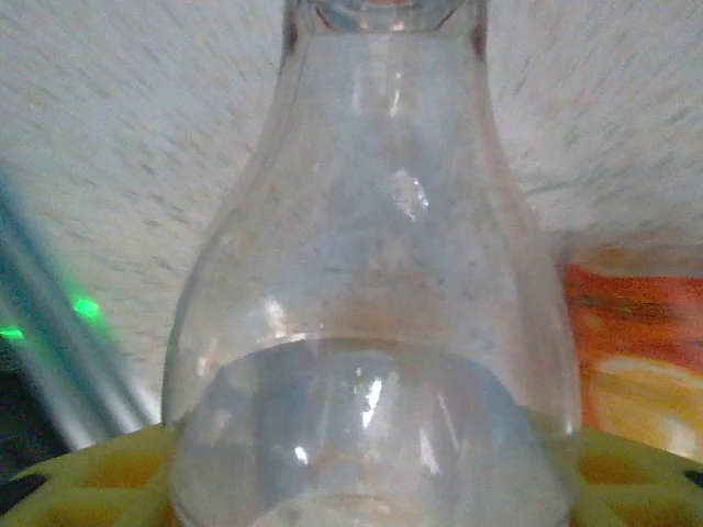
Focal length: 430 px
Find the depth of the point at (679, 376).
A) 10.5 cm
B) 17.9 cm
Answer: A)
Camera-to-point at (82, 272) range?
A) 19.2 cm
B) 11.2 cm
C) 6.5 cm
D) 3.8 cm
Answer: A)
The point at (543, 318): more than 40 cm from the lens or not?
A) Yes
B) No
Answer: B)
Need the camera-distance difference: the point at (211, 49) minus the point at (188, 508).
A) 5.7 cm
B) 3.0 cm
C) 1.5 cm
D) 11.0 cm
Answer: D)
How far does the camera sit from the point at (305, 47)?
A) 7.9 cm
B) 17.0 cm
Answer: B)
how far away is the point at (336, 46) from the camera in this shot
A) 10.1 cm
B) 28.1 cm
C) 16.9 cm
Answer: C)
